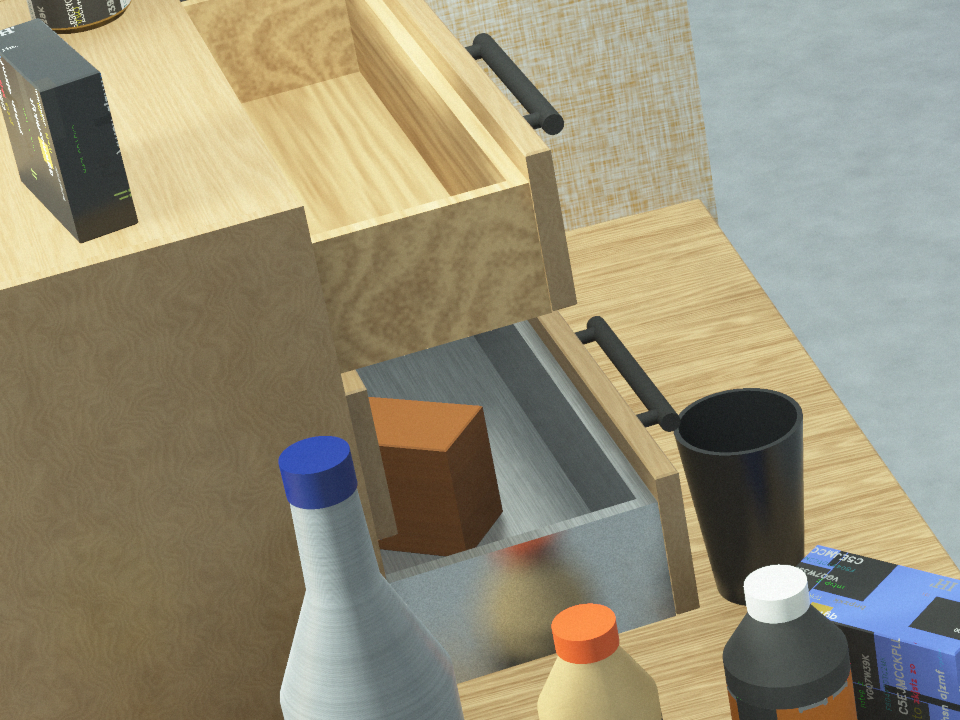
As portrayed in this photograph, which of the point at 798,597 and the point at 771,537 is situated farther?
the point at 771,537

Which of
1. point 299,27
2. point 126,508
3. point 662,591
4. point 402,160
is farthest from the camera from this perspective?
point 299,27

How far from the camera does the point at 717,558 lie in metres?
1.518

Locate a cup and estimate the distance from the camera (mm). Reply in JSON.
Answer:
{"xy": [745, 481], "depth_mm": 1476}

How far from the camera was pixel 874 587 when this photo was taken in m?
1.395

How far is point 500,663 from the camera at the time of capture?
1.339 metres

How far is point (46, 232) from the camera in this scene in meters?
1.216

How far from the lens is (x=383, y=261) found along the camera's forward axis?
1.230m

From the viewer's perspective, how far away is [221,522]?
1248mm

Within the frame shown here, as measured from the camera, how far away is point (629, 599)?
1.344 metres

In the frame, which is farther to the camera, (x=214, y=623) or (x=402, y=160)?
(x=402, y=160)

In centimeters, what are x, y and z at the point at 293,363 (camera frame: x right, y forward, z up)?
(-8.2, 122.4, -0.2)

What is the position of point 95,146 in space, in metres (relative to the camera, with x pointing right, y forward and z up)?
(-0.164, 1.185, 0.091)

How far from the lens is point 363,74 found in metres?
1.541

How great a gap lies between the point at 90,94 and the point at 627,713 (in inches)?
14.84

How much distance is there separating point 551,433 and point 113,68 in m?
0.309

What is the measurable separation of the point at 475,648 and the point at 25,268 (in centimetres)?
29.9

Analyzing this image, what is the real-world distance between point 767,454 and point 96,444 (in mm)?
409

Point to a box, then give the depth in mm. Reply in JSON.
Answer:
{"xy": [63, 132], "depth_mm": 1176}
